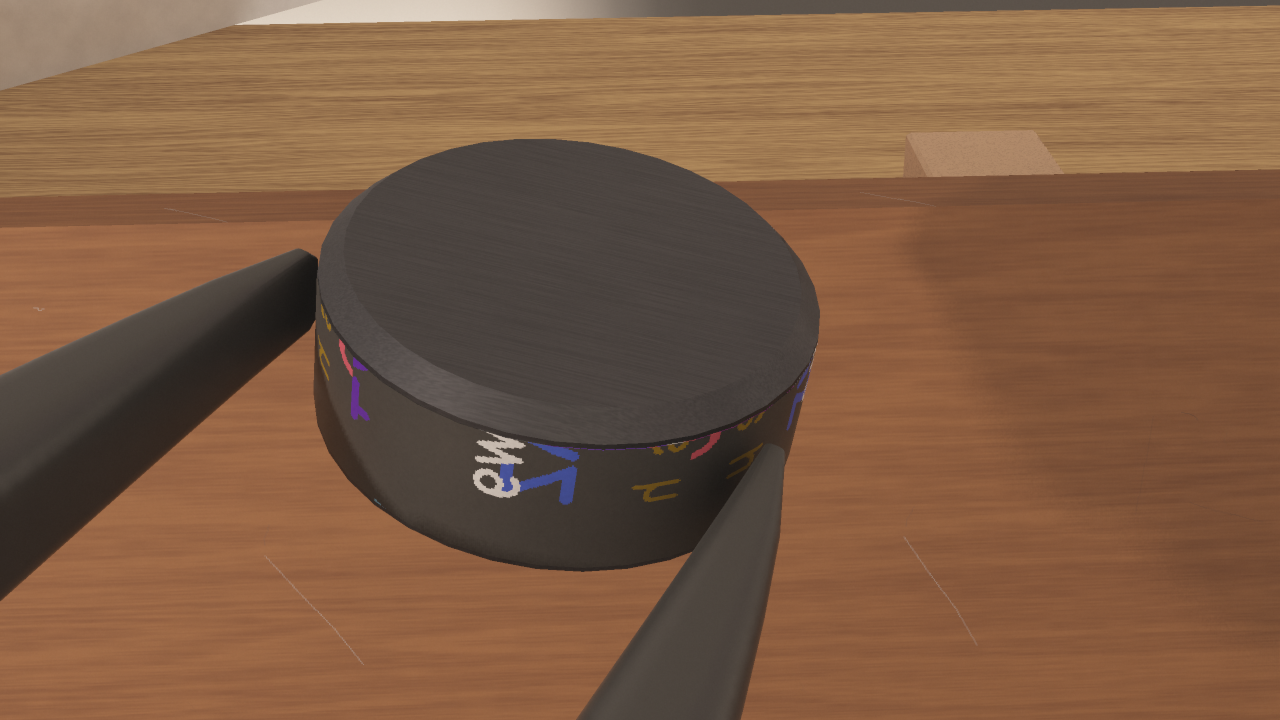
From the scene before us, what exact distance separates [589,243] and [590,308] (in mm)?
19

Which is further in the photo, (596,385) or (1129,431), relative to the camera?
(1129,431)

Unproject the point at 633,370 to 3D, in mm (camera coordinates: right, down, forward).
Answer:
(-1, 2, 268)

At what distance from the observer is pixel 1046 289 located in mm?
456

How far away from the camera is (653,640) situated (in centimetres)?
23.2

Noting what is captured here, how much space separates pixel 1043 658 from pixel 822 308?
13.8 cm

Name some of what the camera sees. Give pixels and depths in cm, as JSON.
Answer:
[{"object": "can", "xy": [557, 350], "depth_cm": 27.0}]

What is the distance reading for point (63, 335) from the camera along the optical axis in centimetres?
45.0

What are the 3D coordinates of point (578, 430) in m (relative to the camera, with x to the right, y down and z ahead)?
(-0.009, 0.011, 0.259)

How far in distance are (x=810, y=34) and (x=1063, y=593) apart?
12.215 ft

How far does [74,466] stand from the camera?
0.253 m

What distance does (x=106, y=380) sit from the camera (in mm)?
258

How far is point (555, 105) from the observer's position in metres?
3.690

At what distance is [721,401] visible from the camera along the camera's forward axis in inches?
10.53

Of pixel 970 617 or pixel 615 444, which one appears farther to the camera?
pixel 970 617

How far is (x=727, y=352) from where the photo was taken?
0.275 metres

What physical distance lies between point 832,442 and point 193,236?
7.04 inches

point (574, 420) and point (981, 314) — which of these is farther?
point (981, 314)
